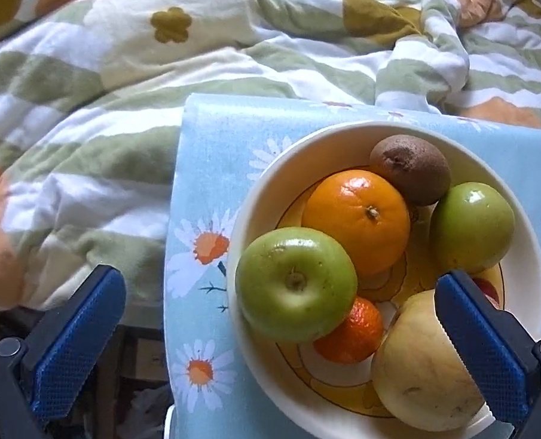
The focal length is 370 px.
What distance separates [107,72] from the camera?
0.472 meters

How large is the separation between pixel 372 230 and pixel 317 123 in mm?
121

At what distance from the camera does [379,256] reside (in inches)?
6.98

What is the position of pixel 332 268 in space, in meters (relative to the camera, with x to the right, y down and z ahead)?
(0.024, 0.020, 0.145)

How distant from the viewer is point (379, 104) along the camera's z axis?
45.6 cm

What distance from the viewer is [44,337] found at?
7.4 cm

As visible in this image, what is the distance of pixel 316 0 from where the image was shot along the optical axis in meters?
0.549

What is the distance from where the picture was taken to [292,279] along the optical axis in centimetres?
14.3

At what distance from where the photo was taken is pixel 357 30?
0.569m

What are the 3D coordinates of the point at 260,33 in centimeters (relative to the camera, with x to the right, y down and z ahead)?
(-1.7, -29.9, 54.4)

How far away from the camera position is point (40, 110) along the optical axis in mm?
441

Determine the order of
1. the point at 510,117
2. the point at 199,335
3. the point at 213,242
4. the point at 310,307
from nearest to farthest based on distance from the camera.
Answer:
the point at 310,307, the point at 199,335, the point at 213,242, the point at 510,117

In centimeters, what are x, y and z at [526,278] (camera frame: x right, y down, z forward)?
(16.7, 4.5, 19.9)

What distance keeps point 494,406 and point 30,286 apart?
490mm

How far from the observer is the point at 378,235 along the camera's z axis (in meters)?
0.173

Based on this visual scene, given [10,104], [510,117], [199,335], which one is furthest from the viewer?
[510,117]

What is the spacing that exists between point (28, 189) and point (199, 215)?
12.51 inches

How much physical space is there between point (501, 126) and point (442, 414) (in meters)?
0.282

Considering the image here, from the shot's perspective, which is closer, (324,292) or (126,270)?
(324,292)

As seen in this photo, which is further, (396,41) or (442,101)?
(396,41)

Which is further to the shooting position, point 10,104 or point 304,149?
point 10,104

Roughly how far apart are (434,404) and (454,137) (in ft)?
0.734

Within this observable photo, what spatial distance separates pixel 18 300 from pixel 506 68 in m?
0.976
